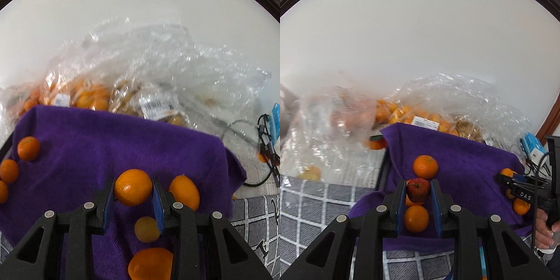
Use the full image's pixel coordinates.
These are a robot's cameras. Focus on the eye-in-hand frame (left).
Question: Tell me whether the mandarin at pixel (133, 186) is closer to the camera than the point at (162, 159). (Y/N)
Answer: Y

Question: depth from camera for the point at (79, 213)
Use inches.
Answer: 2.5 in

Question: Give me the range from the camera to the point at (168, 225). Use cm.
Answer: 6.3 cm

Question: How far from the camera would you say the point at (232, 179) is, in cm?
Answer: 12.9 cm

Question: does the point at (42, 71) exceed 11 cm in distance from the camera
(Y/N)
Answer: Y

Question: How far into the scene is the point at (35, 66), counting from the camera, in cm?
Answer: 25.8 cm

